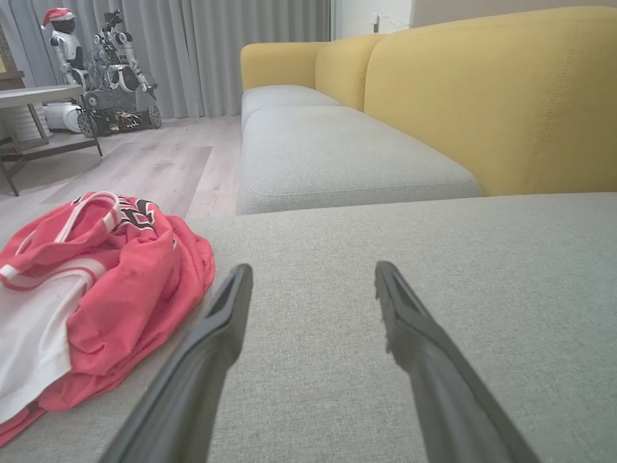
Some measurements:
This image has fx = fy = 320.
How far is point (614, 157) from me, looking through this camera?
1. 50.3 inches
2. 6.9 inches
3. 25.9 inches
4. 13.4 inches
Answer: 3
What's the distance from my viewpoint to point (103, 208)?
1. 71.5 inches
2. 37.7 inches
3. 10.5 inches
4. 19.9 inches
Answer: 3
60 inches — is point (137, 76) closer than that to the camera?
1. Yes
2. No
Answer: 2
